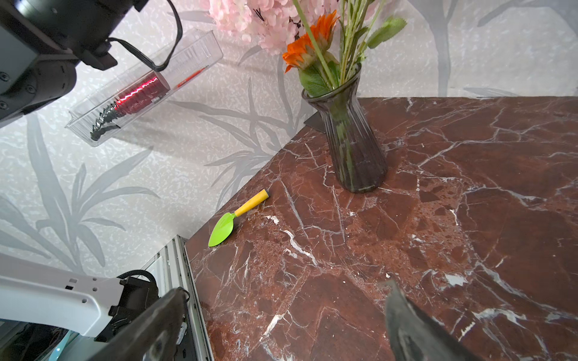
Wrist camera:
Along the tool axis, the vase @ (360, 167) sits beyond the tool tip by 12 inches.
The side-to-side move that centers the gripper on the vase is 6 inches to the right.
